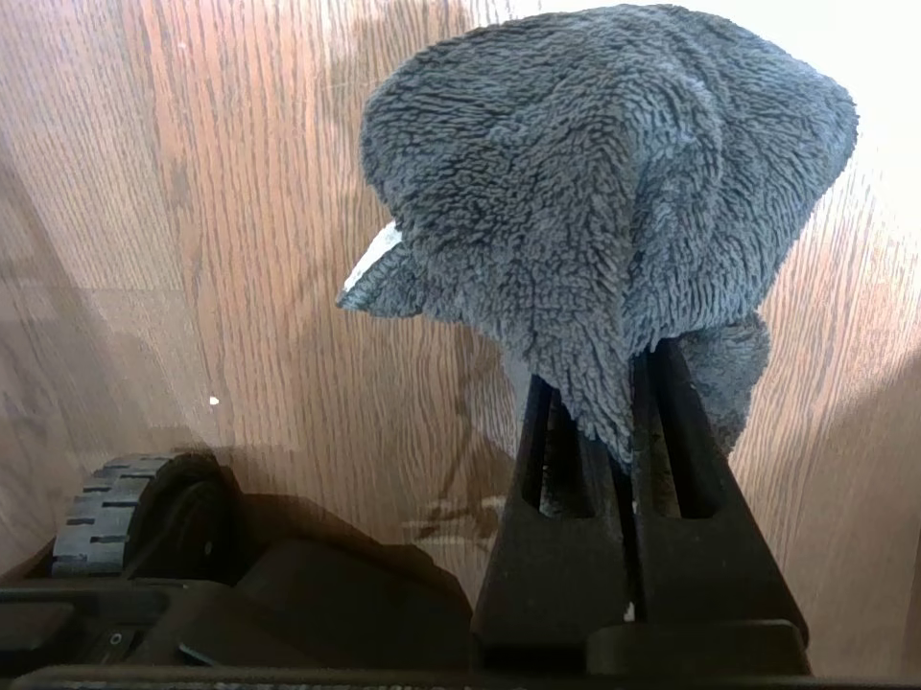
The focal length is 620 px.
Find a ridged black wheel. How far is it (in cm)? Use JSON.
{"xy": [149, 492], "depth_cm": 46.0}
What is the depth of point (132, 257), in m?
0.474
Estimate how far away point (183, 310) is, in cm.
49.3
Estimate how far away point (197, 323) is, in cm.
49.8
